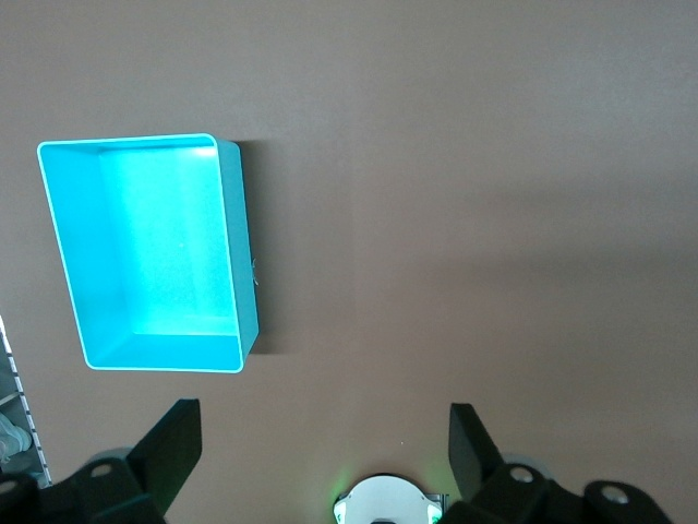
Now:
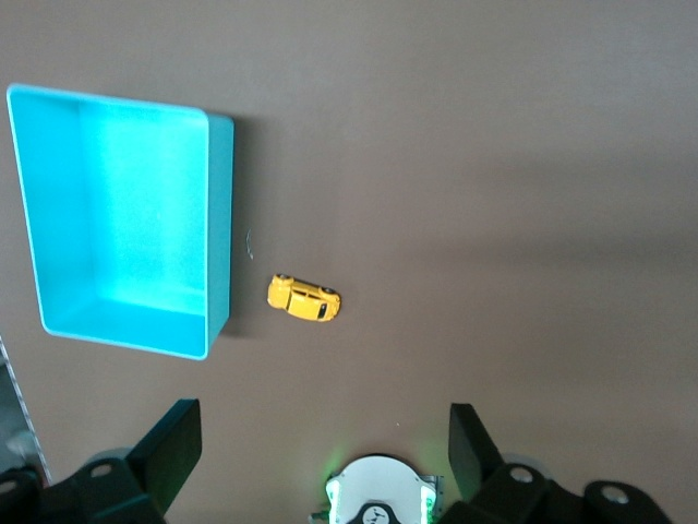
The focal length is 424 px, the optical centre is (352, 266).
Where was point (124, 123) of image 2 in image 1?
[137, 164]
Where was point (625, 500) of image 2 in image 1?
on the gripper
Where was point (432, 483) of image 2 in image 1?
[438, 501]
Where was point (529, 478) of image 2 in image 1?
on the gripper
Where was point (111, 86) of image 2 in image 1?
[126, 131]
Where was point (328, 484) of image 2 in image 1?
[336, 506]
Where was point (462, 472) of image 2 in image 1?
on the gripper
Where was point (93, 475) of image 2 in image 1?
on the gripper
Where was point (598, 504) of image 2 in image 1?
on the gripper
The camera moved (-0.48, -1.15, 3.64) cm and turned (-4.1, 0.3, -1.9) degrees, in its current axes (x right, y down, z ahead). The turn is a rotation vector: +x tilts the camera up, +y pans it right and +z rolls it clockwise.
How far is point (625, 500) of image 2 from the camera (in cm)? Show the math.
Match in image 1: it moves with the camera, so can't triangulate
Depth ~ 9.3 cm
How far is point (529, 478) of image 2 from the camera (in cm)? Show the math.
Match in image 1: it moves with the camera, so can't triangulate
Depth ~ 10.2 cm
